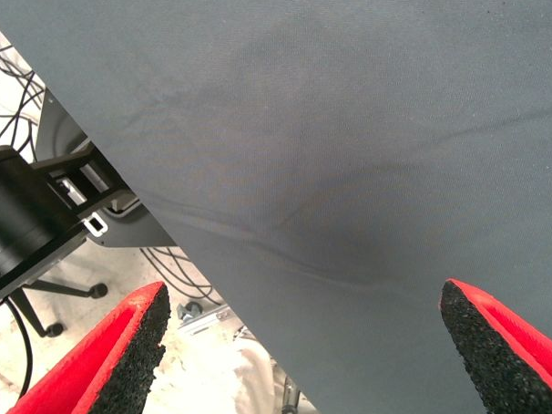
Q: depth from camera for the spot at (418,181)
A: 0.226 m
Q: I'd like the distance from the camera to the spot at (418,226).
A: 0.238 m
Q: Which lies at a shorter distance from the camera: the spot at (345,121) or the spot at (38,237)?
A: The spot at (345,121)
